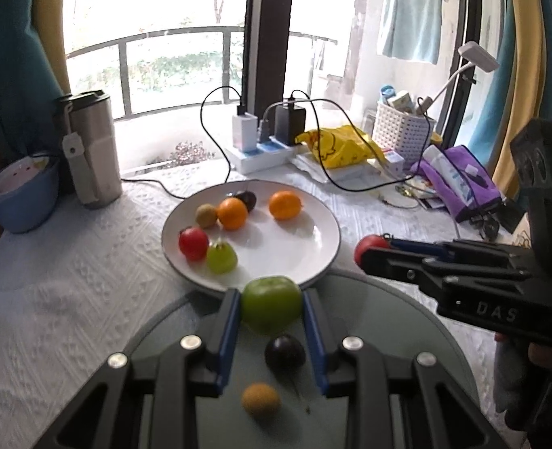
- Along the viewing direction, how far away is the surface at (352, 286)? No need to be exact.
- roughly 0.23 metres
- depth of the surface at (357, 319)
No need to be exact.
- roughly 0.20 metres
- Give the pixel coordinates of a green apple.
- (271, 304)
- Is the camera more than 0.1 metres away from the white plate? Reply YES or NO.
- YES
